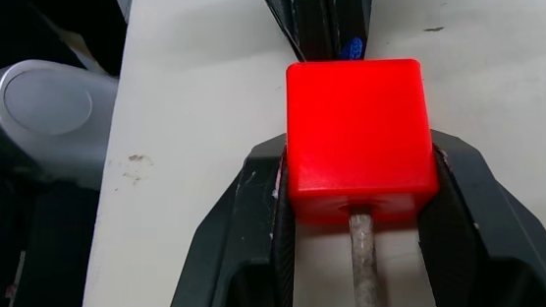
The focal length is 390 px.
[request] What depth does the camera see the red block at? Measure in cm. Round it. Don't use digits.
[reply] eight centimetres
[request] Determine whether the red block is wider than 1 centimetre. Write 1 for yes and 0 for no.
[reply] 1
